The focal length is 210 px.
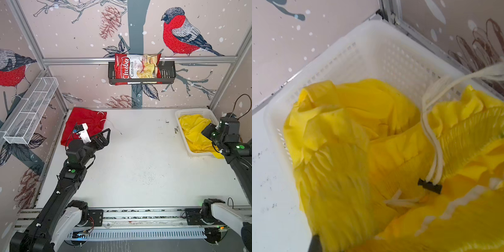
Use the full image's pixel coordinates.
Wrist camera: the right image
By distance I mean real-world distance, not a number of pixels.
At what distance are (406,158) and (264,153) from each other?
0.326 m

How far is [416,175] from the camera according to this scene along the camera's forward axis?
279mm

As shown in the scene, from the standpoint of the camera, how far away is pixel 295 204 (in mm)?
366

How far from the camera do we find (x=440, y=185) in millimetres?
260

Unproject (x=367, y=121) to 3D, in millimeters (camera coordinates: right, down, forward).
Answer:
(-21, -8, 366)

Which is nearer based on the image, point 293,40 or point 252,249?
point 252,249

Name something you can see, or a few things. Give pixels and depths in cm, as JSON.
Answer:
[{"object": "yellow shorts", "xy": [399, 143], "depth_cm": 28.4}]

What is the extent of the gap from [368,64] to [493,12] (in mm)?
191

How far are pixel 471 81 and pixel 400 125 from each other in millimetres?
116

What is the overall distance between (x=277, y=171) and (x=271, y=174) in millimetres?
14

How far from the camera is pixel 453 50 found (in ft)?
1.561

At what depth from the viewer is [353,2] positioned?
502 millimetres

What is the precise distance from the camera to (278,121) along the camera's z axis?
0.344 m

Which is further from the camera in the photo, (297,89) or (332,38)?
(332,38)

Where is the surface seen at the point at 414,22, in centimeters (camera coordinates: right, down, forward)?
(7.9, -23.2, 53.3)

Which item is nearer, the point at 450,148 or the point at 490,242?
the point at 490,242

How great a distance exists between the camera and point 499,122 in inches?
9.63

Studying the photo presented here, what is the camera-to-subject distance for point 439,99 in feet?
0.975
